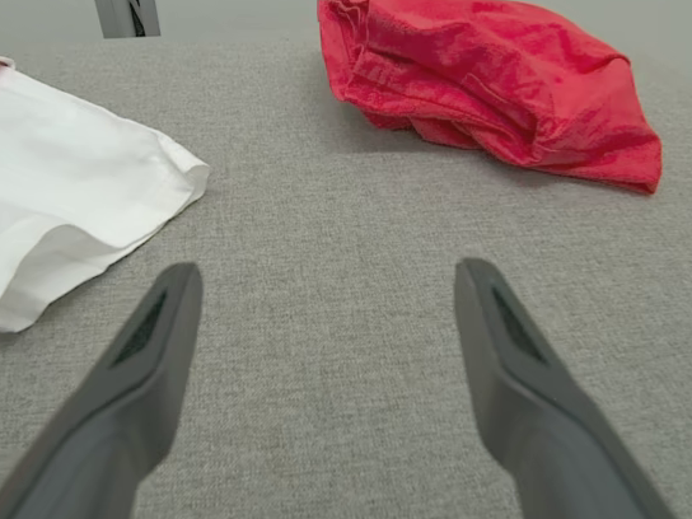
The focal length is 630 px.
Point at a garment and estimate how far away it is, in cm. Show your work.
Position in the image: (463, 68)
Edge pixels: (322, 40), (642, 110)
Size in pixels = √((642 - 322)² + (110 - 40)²) = 328 px
Actual size ≈ 15.3 cm
Depth = focal length · actual size / size in pixels = 630 · 15.3 / 328 = 29.4 cm
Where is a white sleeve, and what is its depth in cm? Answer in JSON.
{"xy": [56, 182], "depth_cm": 25.7}
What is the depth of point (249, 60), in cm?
40.1
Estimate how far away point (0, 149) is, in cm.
26.3
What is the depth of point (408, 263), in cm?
24.3
